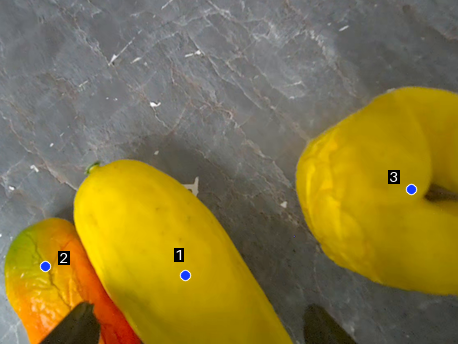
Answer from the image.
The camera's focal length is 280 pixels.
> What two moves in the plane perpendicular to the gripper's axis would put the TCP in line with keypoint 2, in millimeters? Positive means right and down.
[-63, -1]
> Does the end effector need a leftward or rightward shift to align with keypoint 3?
right
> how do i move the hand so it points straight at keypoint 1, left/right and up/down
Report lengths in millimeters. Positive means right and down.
[-6, -11]
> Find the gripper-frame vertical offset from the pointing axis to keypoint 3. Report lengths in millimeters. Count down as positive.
-42
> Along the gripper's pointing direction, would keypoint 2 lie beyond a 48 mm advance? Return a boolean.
False
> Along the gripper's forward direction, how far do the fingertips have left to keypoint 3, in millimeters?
7
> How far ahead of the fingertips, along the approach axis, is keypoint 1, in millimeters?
6
